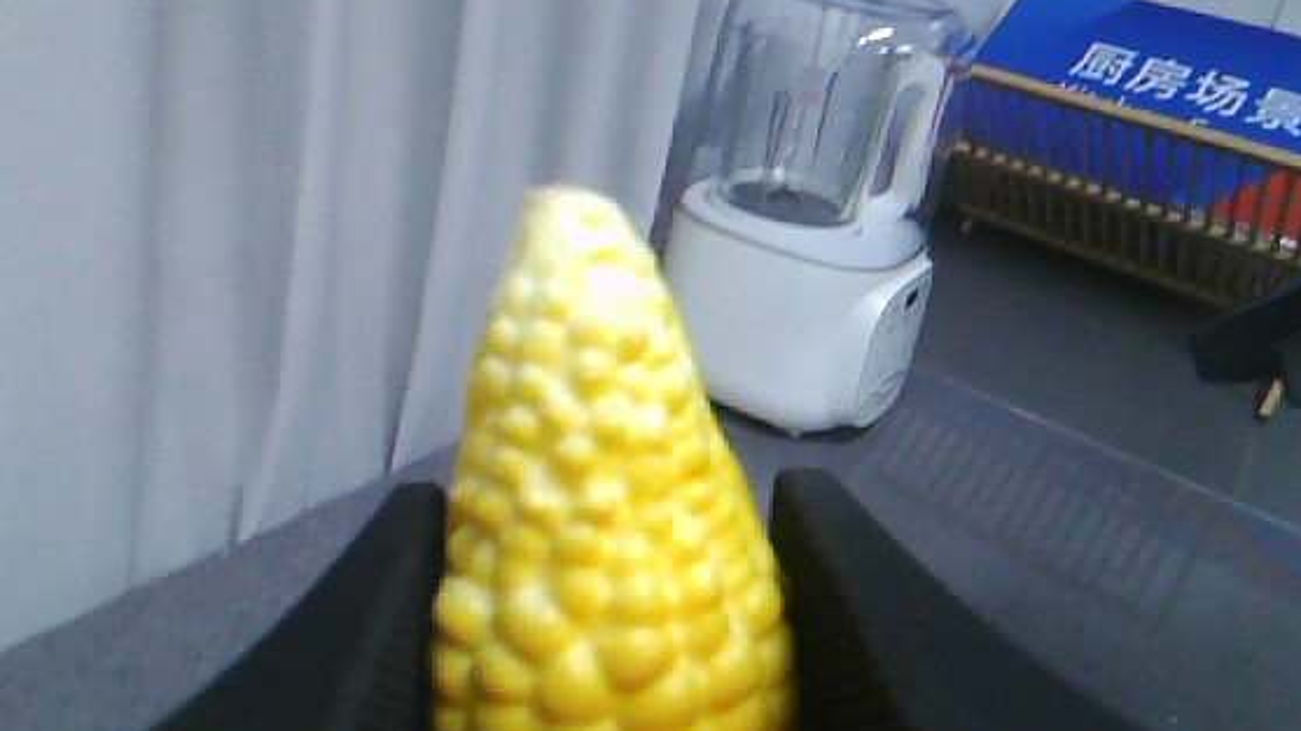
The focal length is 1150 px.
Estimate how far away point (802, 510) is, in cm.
10.5
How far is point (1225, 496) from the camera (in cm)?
100.7
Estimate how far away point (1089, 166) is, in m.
1.316
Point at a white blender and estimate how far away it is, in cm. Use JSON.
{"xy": [799, 267], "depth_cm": 90.2}
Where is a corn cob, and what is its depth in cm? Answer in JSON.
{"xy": [613, 643], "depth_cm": 9.0}
